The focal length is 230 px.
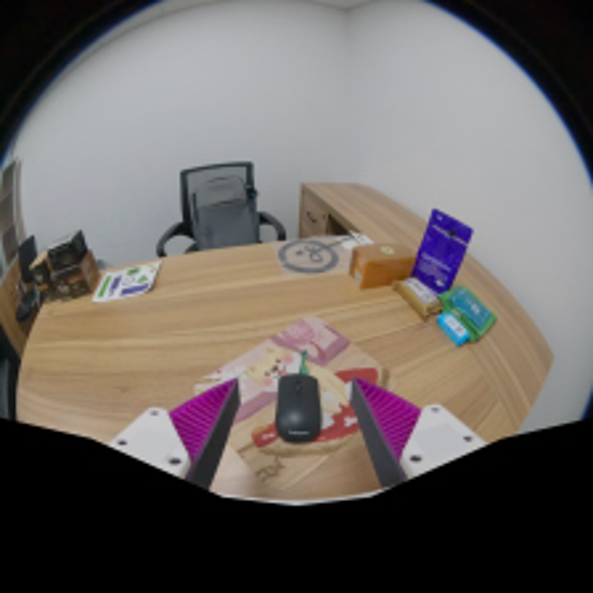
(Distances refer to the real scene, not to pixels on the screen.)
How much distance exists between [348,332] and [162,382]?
0.334 meters

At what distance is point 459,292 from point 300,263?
0.427 metres

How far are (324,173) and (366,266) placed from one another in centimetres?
141.0

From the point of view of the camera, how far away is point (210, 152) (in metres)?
1.271

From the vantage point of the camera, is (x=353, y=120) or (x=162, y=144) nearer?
(x=162, y=144)

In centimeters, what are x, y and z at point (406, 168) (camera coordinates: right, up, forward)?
(60.3, 70.1, 102.9)

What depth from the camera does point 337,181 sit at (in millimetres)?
1650

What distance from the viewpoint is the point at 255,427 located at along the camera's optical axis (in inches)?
10.58

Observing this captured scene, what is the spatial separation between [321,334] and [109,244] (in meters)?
1.898

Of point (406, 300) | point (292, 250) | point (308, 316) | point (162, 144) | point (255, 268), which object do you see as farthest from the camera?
point (162, 144)

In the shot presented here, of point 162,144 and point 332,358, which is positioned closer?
point 332,358

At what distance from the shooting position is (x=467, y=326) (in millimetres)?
406

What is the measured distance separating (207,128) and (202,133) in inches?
2.00

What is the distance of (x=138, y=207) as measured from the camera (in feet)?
4.323

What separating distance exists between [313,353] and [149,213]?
1.661 metres

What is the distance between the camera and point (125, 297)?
44.1 cm

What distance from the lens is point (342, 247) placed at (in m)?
0.661

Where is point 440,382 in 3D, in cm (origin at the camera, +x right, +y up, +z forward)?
(25.5, -15.4, 33.0)

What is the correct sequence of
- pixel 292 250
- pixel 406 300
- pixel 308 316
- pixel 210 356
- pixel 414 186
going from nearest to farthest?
pixel 210 356 → pixel 308 316 → pixel 406 300 → pixel 292 250 → pixel 414 186

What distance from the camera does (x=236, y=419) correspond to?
27.5cm

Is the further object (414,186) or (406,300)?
(414,186)

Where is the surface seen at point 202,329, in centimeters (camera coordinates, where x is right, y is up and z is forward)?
(-17.3, -6.2, 39.8)

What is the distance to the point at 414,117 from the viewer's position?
81.2 cm
